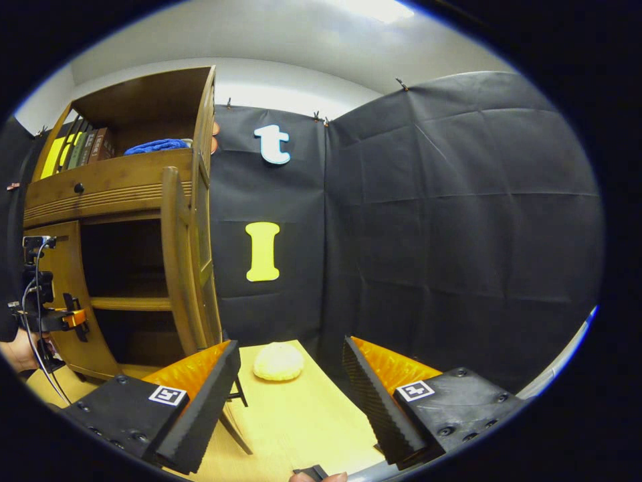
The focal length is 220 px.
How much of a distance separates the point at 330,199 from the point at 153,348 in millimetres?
1164

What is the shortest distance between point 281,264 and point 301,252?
5.25 inches

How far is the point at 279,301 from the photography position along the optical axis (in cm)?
102.6

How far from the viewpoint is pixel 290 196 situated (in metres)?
1.071

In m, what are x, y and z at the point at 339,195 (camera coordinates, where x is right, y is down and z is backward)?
(0.102, -0.271, -1.113)

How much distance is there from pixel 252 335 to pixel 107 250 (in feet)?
2.678

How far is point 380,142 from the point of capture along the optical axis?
892mm

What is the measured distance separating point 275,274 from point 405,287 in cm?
60.4

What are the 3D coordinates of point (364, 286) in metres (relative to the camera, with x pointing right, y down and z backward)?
(0.205, 0.238, -0.962)

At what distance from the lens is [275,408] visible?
40.9cm

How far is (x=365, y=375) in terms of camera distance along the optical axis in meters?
0.092

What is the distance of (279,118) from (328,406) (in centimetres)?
152.2

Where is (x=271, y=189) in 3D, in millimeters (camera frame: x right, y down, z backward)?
(-238, -291, -1015)

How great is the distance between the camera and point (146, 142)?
1.851 ft

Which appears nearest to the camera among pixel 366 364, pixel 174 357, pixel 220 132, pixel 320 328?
pixel 366 364

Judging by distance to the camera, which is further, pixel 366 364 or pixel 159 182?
pixel 159 182

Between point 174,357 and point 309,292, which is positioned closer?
point 174,357

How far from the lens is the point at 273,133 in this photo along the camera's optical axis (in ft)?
3.376

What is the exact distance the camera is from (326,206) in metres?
1.198

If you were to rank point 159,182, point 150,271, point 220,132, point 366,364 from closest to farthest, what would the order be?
point 366,364 → point 159,182 → point 150,271 → point 220,132

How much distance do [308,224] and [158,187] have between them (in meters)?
0.837

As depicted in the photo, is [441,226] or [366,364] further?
[441,226]

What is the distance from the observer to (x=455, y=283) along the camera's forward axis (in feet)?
2.051
